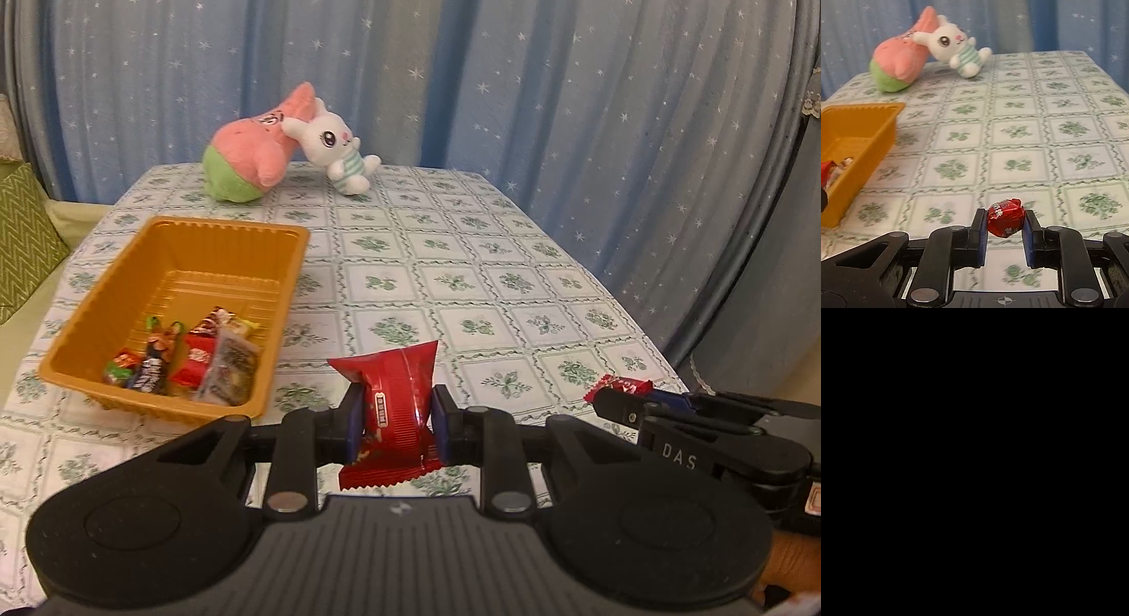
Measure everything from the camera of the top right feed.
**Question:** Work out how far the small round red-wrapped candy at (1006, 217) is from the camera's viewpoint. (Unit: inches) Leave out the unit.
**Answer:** 5.1

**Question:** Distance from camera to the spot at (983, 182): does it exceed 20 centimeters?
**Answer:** yep

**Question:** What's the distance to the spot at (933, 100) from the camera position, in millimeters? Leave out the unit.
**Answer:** 611

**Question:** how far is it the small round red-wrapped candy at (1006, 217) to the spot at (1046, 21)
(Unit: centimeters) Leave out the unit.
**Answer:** 86.5

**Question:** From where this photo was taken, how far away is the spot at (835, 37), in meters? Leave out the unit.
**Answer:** 1.132

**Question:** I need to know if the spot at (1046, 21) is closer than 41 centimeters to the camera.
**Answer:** nope

